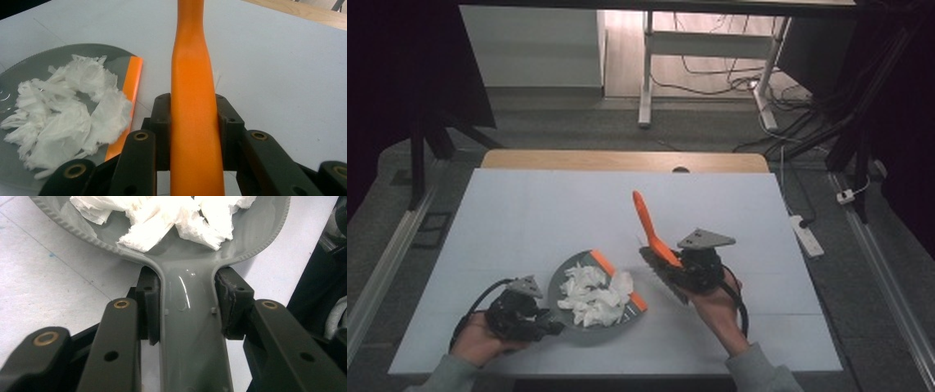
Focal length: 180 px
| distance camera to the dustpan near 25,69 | 21.6 centimetres |
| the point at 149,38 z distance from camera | 29.5 centimetres |
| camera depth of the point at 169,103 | 9.7 centimetres |
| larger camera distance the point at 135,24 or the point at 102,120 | The point at 135,24 |
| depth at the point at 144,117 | 20.3 centimetres |
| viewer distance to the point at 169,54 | 26.6 centimetres |
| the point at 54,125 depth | 18.0 centimetres |
